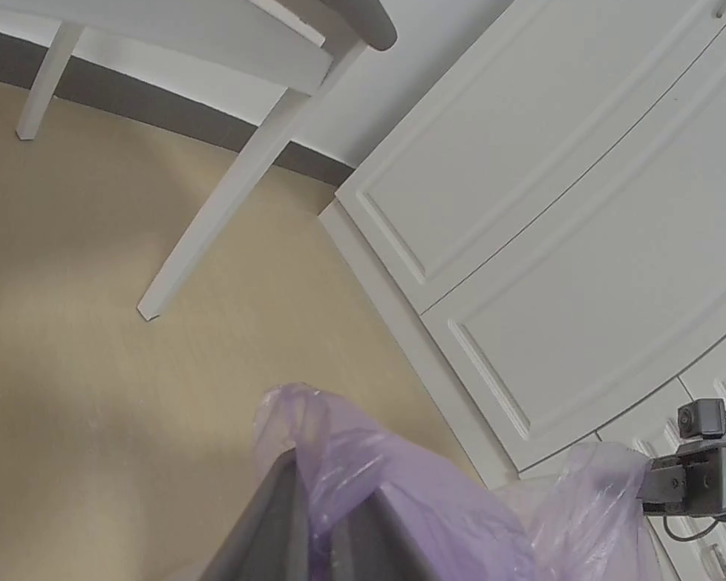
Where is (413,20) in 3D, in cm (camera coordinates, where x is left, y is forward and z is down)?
(-15.4, 88.6, -71.4)

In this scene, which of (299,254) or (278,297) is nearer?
(278,297)

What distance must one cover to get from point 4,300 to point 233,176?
0.964ft

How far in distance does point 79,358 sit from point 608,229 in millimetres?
858

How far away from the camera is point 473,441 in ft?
2.692

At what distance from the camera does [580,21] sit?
0.660m

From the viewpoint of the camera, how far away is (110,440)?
1.083 ft

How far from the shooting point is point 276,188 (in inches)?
38.66

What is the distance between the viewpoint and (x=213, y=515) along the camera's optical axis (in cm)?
36.6

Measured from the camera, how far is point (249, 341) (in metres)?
0.574

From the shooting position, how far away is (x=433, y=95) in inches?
33.52

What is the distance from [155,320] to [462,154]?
2.301 ft

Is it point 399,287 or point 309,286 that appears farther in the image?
point 399,287

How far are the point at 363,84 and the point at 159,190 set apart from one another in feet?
2.172

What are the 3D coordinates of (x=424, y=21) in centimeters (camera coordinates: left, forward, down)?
(-18.8, 90.8, -72.6)

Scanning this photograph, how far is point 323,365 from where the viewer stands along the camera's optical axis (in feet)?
2.193

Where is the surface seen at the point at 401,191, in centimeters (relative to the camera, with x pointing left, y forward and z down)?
(-9.4, 90.2, -23.3)

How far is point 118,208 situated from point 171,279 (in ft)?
0.717

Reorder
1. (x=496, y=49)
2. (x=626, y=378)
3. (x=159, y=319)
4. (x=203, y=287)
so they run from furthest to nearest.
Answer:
(x=496, y=49)
(x=626, y=378)
(x=203, y=287)
(x=159, y=319)

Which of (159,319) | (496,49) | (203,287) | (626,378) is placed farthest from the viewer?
(496,49)

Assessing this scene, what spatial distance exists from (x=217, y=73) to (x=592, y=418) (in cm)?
104.9

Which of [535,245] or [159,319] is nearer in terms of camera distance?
[159,319]

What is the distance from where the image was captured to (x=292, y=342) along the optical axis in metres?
0.648
